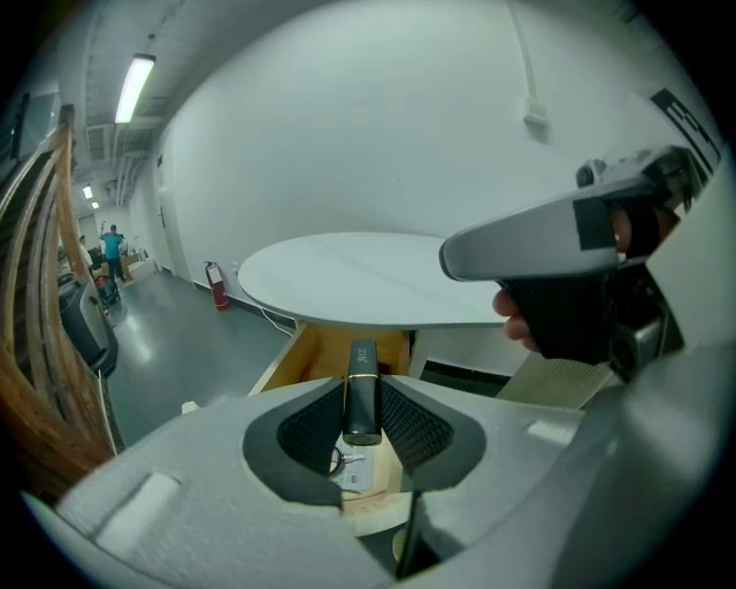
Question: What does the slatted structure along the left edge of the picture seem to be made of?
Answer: It seems to be made of brown wood.

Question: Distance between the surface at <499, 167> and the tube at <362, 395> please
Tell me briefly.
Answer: The distance is about 82.7 centimetres.

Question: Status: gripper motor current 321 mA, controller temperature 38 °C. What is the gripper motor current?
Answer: 321 mA

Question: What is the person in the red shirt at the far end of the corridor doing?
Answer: The person standing at the far end is wearing a blue shirt, not a red one.

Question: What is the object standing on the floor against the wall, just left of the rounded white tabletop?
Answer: A fire extinguisher.

